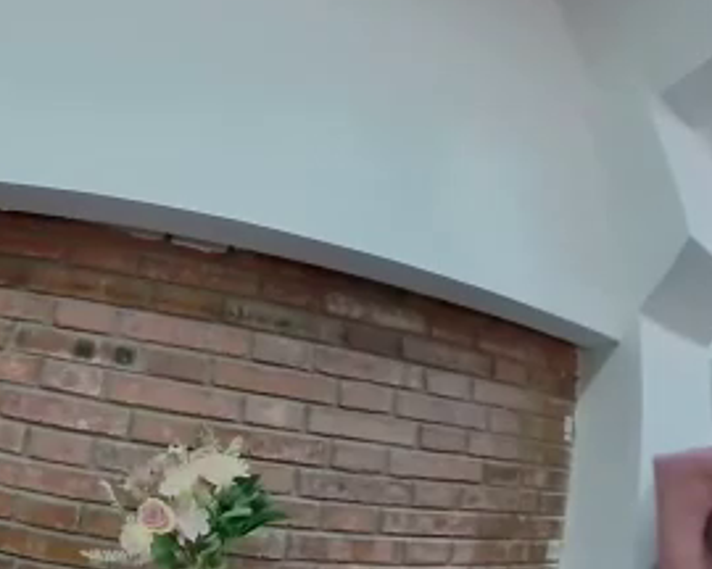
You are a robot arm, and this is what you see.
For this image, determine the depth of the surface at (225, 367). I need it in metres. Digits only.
0.659
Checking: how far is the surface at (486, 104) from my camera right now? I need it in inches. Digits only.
38.9
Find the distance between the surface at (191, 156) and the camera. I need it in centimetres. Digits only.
62.3
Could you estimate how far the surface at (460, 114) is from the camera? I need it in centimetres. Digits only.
92.7
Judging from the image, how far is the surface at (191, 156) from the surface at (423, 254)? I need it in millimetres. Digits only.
433
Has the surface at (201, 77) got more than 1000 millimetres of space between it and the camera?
No.
